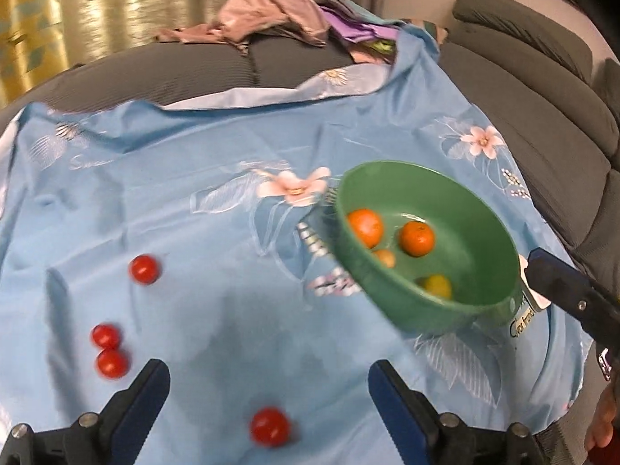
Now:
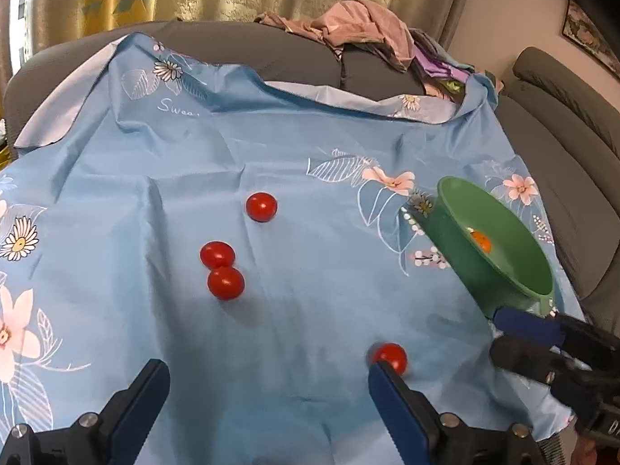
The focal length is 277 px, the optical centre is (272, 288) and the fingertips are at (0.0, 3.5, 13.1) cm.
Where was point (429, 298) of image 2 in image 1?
[330, 338]
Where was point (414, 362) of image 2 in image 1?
[303, 425]
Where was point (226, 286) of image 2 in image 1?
[110, 371]
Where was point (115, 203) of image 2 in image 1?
[30, 298]
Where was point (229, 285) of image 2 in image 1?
[112, 369]
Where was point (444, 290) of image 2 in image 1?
[349, 324]
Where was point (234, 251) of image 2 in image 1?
[121, 327]
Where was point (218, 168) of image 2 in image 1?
[101, 240]
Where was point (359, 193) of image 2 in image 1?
[254, 217]
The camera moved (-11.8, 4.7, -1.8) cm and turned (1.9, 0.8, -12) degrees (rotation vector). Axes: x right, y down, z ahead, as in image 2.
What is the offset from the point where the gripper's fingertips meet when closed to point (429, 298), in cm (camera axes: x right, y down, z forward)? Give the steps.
Same point in image 1: (330, 338)
Lens distortion: too large to triangulate
Estimated depth ≈ 24.5 cm
Right of the camera ≈ 15.7 cm
Down from the camera ≈ 1.1 cm
From the fingertips = (right, down, depth) - fingertips = (15.7, 1.1, 24.5) - (0.0, 3.5, 13.1) = (15.7, -2.4, 11.4) cm
Between the fingers? no
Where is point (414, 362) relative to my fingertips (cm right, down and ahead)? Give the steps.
Same point in image 1: (303, 425)
Lens distortion: too large to triangulate
Estimated depth ≈ 20.3 cm
Right of the camera ≈ 11.9 cm
Down from the camera ≈ 6.2 cm
From the fingertips = (right, down, depth) - fingertips = (11.9, 6.2, 20.3) - (0.0, 3.5, 13.1) = (11.9, 2.7, 7.2) cm
Between the fingers? no
